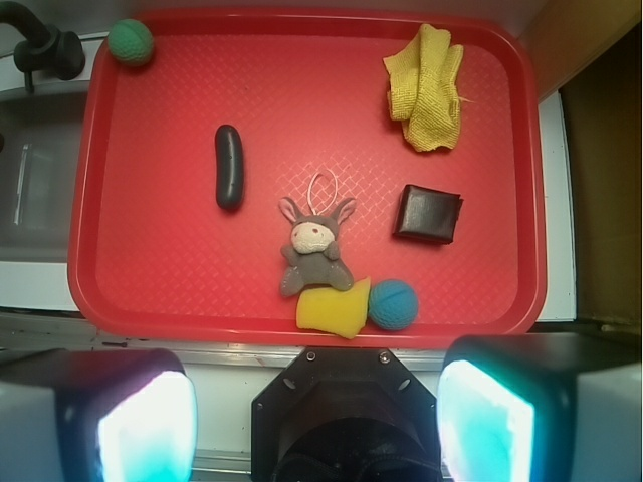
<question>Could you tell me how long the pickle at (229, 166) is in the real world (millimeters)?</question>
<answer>That's around 76 millimeters.</answer>
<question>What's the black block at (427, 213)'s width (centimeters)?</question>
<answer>Roughly 5.1 centimeters.</answer>
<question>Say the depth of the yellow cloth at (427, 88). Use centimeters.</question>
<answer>26.8 centimeters from the camera.</answer>
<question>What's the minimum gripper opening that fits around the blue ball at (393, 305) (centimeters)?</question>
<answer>4.0 centimeters wide.</answer>
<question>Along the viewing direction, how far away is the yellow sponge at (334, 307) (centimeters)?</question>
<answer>It's roughly 26.9 centimeters from the lens.</answer>
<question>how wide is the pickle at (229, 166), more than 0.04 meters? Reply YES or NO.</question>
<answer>NO</answer>
